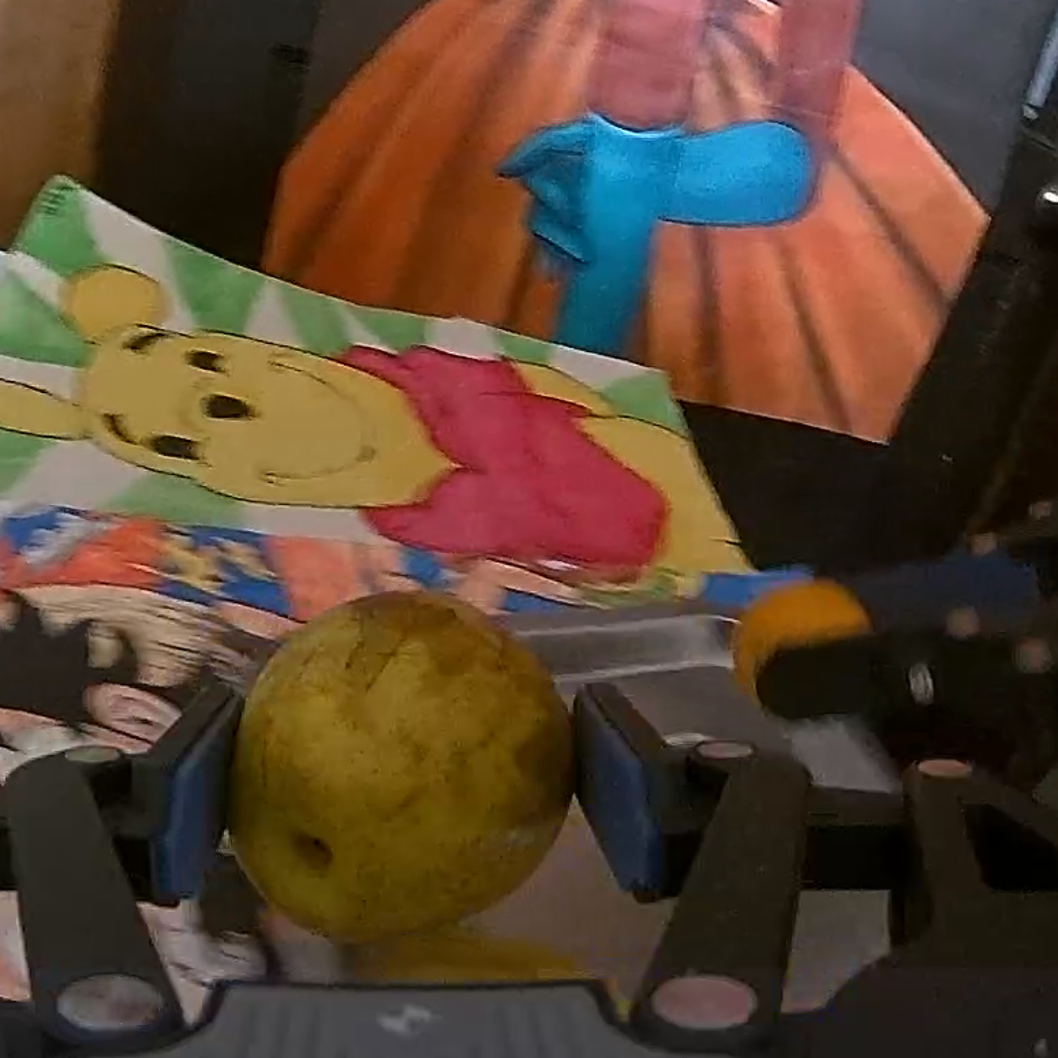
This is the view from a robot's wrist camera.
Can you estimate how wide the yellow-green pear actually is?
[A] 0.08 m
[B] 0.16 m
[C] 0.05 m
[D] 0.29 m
C
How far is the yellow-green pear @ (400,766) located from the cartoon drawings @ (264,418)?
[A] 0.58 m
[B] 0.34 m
B
